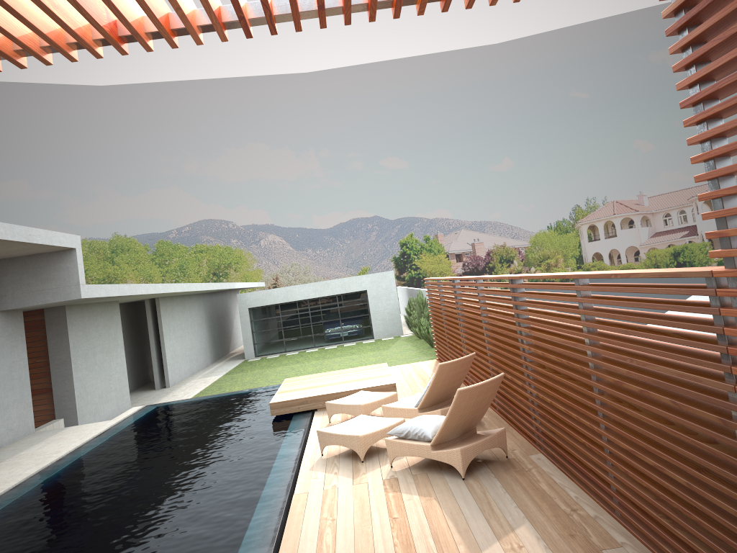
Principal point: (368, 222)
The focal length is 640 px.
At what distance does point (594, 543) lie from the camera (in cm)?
416

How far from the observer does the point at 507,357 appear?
7.30m

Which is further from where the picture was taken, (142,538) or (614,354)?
(142,538)

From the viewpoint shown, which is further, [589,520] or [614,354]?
[589,520]

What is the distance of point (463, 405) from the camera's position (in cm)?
589

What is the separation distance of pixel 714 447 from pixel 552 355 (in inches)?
92.3

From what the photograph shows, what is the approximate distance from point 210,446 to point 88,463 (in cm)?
173

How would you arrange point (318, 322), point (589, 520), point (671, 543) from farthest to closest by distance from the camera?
1. point (318, 322)
2. point (589, 520)
3. point (671, 543)

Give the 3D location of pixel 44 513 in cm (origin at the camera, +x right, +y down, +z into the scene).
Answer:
(-345, 308, 676)

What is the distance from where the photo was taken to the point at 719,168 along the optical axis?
276cm

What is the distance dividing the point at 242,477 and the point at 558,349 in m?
3.83

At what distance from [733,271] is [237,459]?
6.57m

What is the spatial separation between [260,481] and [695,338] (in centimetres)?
500

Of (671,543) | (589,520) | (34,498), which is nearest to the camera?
(671,543)

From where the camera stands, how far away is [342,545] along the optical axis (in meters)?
4.75

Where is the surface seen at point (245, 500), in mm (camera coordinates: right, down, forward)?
(-1192, 2681, 6144)

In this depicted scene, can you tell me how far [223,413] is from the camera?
11041 mm

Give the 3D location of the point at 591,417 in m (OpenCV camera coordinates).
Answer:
(1.63, 1.42, 4.64)

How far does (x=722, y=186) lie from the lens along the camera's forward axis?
275 centimetres

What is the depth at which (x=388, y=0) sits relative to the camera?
2780 millimetres

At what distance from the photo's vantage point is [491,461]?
6.16 meters

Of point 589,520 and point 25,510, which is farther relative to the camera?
point 25,510

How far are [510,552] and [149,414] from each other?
9591mm
